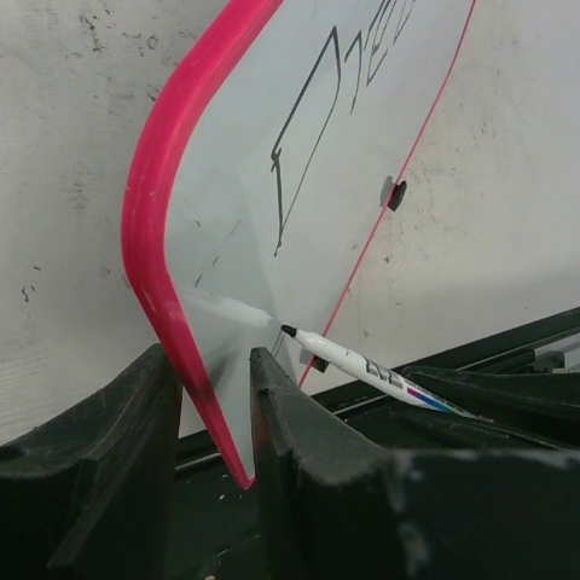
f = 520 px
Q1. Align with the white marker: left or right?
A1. Right

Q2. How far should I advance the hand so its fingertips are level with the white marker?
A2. 38 millimetres

